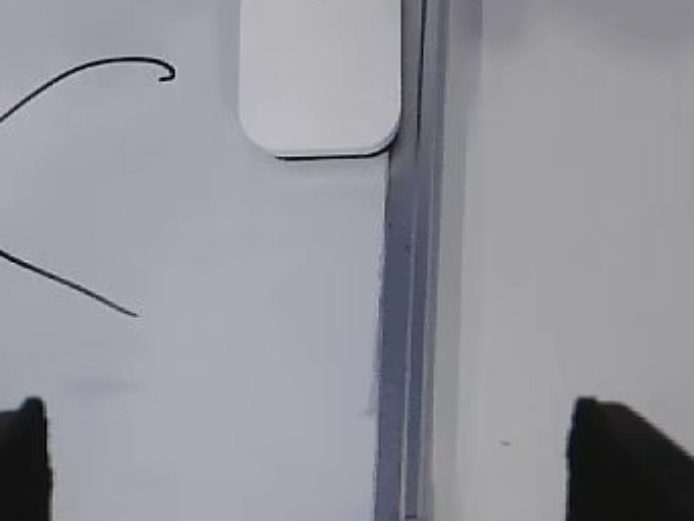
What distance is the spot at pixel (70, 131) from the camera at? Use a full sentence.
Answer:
Along the camera's viewing axis, the spot at pixel (70, 131) is 0.408 m out.
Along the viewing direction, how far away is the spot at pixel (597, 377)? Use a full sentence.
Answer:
The z-distance from the camera to the spot at pixel (597, 377) is 0.373 m.
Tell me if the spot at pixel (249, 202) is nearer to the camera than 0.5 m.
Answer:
Yes
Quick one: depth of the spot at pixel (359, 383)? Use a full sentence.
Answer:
The distance from the camera to the spot at pixel (359, 383) is 0.370 m.
